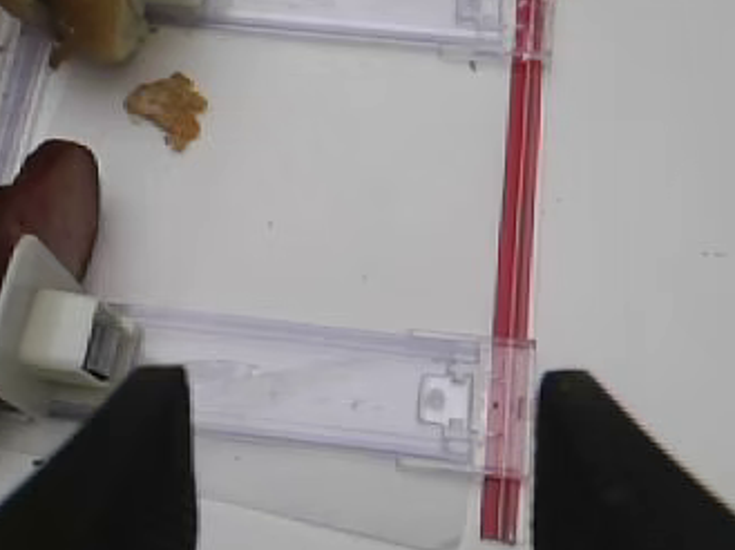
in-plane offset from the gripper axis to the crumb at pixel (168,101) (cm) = 6.2 to the left, 4.0 down
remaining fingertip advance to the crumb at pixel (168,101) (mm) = 234
